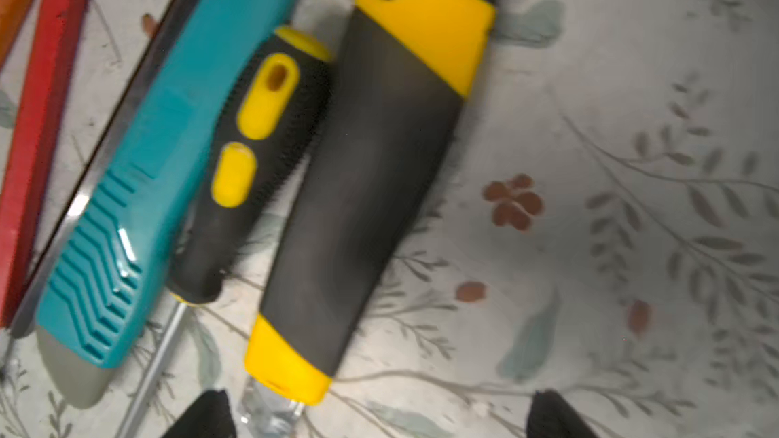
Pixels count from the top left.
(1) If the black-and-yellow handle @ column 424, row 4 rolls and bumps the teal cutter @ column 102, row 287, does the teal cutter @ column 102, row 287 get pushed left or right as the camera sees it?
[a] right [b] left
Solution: [b] left
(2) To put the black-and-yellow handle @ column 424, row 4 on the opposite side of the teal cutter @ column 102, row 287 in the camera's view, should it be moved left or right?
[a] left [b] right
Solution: [a] left
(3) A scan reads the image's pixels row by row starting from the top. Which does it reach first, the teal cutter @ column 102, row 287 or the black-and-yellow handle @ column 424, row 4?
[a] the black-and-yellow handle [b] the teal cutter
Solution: [a] the black-and-yellow handle
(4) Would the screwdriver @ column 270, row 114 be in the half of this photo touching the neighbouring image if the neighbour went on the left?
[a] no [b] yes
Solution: [b] yes
